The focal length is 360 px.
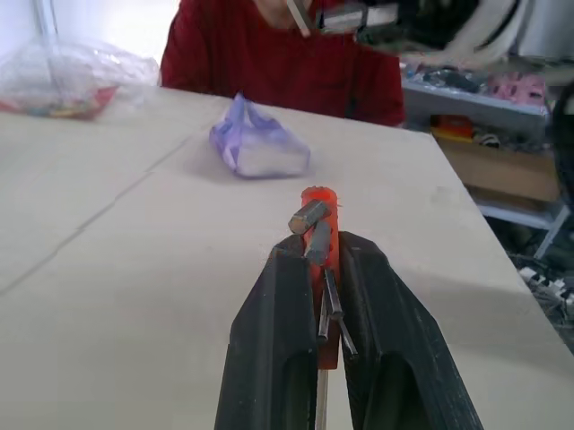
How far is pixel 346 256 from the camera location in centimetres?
8.2

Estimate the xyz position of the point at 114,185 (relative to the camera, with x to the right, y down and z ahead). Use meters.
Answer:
(-0.173, -0.032, 0.357)

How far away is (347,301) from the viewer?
7.3cm

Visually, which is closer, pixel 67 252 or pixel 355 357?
pixel 355 357

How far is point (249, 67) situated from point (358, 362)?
805 millimetres

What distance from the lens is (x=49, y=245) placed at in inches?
10.60

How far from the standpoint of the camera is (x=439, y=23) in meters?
0.17

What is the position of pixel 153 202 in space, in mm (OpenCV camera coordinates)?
(-127, -15, 342)

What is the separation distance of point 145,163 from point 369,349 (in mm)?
398

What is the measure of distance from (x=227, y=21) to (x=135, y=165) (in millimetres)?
500

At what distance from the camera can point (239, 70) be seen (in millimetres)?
790

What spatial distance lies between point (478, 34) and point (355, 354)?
0.18 metres

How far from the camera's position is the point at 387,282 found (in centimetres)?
7.2

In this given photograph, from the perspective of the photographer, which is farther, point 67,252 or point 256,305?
point 67,252

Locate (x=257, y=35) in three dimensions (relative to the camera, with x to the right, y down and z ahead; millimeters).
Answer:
(-61, -391, 759)

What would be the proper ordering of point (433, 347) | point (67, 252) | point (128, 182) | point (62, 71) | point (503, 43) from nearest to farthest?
point (433, 347) < point (503, 43) < point (67, 252) < point (128, 182) < point (62, 71)

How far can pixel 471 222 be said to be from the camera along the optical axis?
406mm

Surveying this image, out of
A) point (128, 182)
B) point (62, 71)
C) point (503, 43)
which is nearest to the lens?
point (503, 43)

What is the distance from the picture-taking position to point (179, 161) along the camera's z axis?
1.397ft

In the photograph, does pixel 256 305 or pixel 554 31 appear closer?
pixel 256 305

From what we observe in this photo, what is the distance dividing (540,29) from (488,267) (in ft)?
0.70

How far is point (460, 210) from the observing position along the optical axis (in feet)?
1.41

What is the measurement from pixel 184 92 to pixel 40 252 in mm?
567
